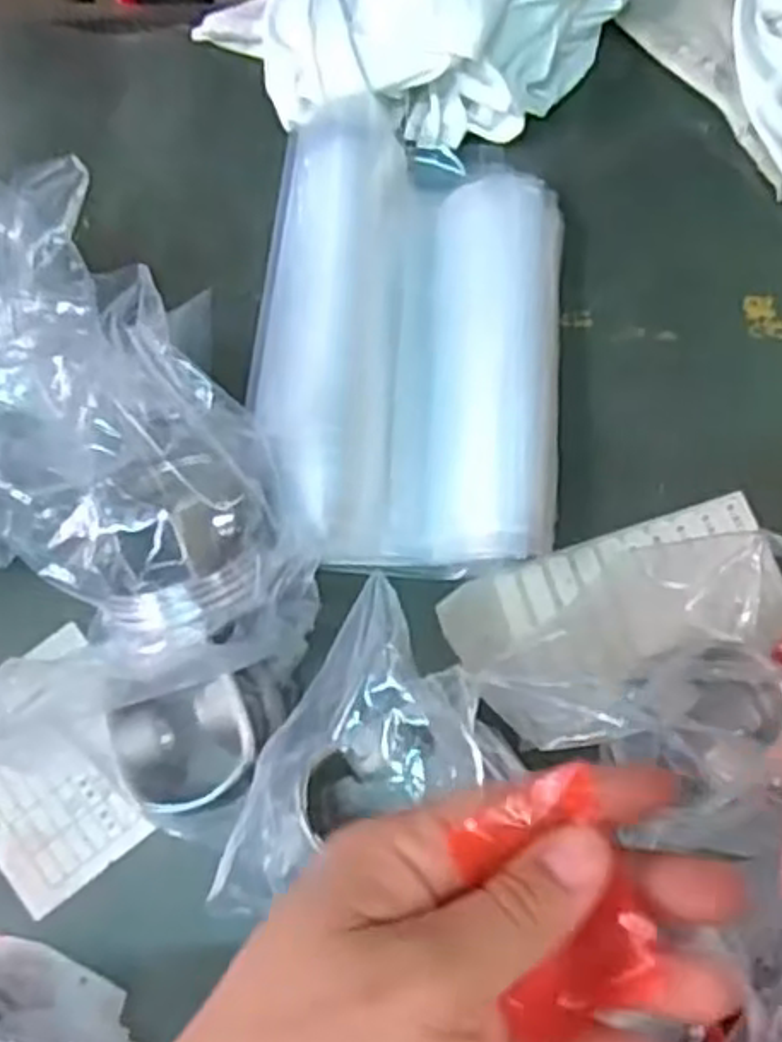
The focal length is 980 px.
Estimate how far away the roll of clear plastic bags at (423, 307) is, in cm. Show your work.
Edges: (370, 97), (355, 570)
Real span ~ 23.3 cm
Apparent span = sqrt((370 - 355)**2 + (570 - 97)**2) = 473 px
Distance = focal length * real span / apparent span = 980 * 23.3 / 473 = 48.3 cm
